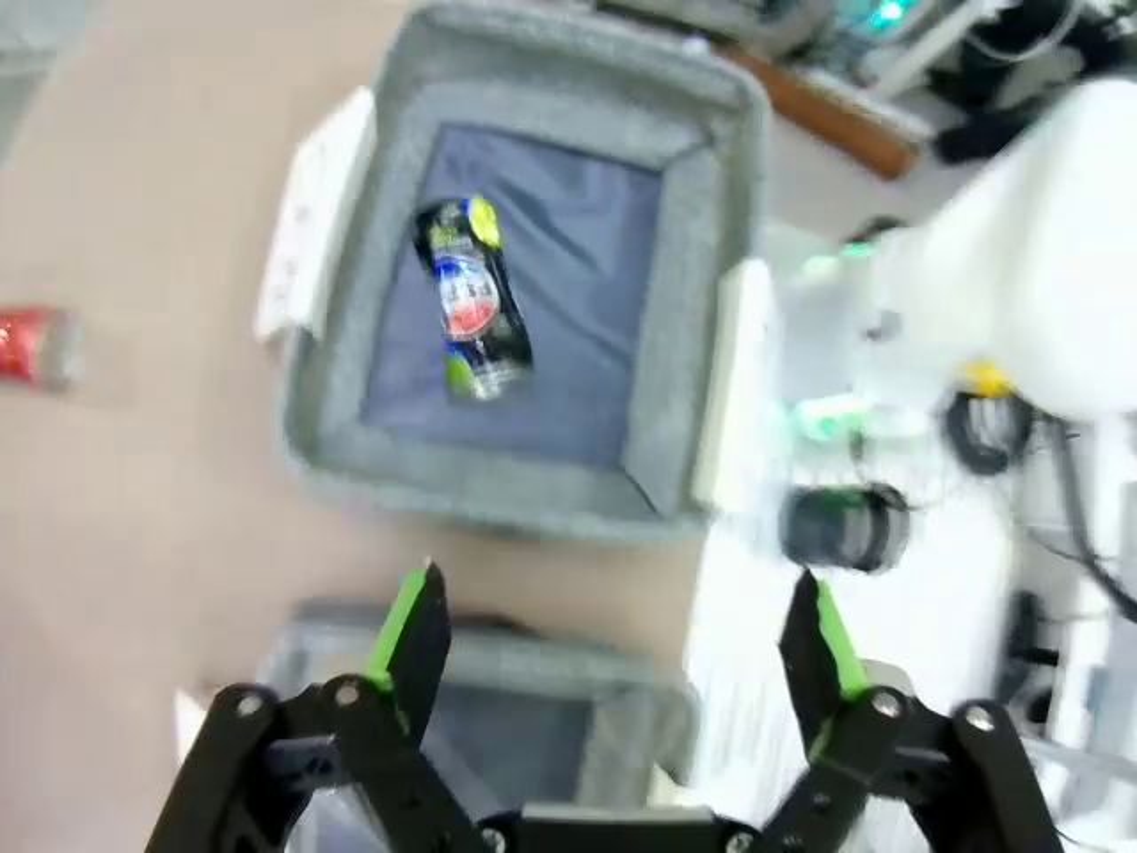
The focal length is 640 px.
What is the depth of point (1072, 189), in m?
0.240
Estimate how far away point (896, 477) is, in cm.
61.0
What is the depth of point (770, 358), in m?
0.571
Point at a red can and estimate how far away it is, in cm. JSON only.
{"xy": [31, 347], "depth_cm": 28.6}
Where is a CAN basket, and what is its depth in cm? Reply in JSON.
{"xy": [707, 302], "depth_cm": 38.0}
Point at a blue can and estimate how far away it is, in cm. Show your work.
Pixel: (473, 295)
Edge pixels: (441, 306), (510, 289)
Apparent size = sqrt((510 - 441)^2 + (306 - 289)^2) = 71 px
True size: about 3.9 cm
Distance = focal length * true size / apparent size = 640 * 3.9 / 71 = 35.2 cm
